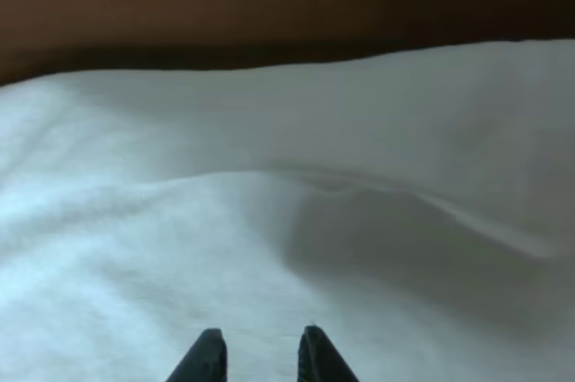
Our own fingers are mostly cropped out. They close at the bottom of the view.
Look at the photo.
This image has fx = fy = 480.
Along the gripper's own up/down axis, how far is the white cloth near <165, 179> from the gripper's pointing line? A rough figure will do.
19 millimetres up
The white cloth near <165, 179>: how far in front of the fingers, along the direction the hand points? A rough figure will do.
48 millimetres
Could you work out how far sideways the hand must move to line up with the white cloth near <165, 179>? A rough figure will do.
27 millimetres left
